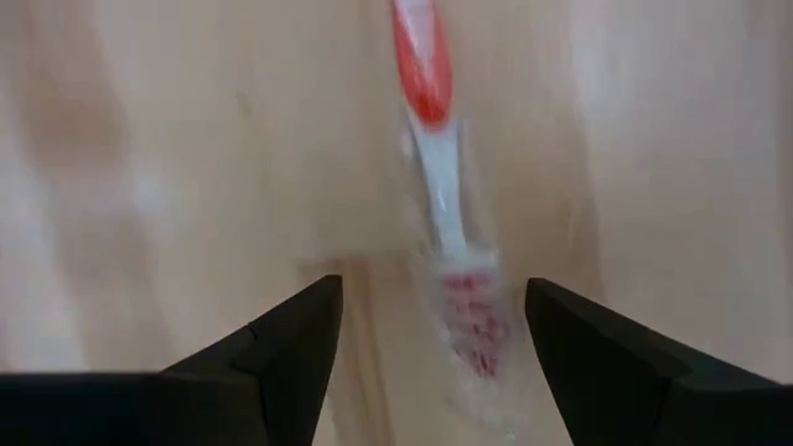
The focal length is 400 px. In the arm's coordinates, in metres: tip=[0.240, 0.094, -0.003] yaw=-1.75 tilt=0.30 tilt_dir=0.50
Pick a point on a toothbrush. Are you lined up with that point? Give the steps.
Toothbrush: pixel (475, 316)
Where the gripper would land: (439, 284)
Offset right in the picture ≈ 0.011 m
Offset up in the picture ≈ -0.009 m
Picture right, in the arm's axes = (cos(yaw), sin(yaw)) = (cos(-1.75), sin(-1.75)) = (-0.178, -0.984)
Picture up, in the arm's axes = (-sin(yaw), cos(yaw)) = (0.984, -0.178)
Move = offset right · picture right + offset up · picture up = 0.011 · (-0.178, -0.984) + (-0.009) · (0.984, -0.178) = (-0.011, -0.009) m
Goal = tip + move = (0.240, 0.094) + (-0.011, -0.009) = (0.229, 0.085) m
Distance to move = √((-0.011)² + (-0.009)²) = 0.014 m
Lined up (within 0.02 m)? 0.014 < 0.02, so yes
